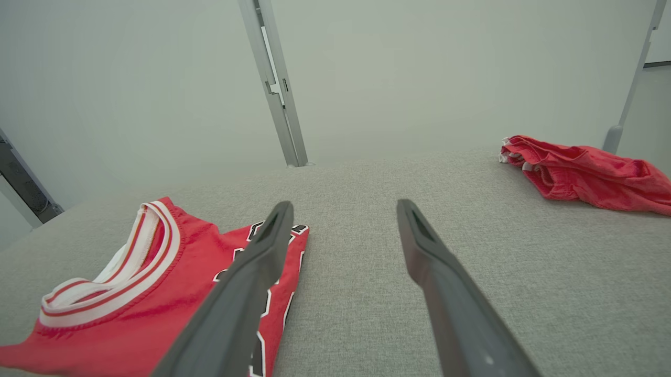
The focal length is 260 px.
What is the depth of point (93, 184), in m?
0.942
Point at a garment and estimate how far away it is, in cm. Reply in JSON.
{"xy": [131, 292], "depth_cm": 22.3}
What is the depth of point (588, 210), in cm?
27.3
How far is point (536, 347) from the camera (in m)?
0.171
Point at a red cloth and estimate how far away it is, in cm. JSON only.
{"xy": [581, 172], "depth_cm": 26.6}
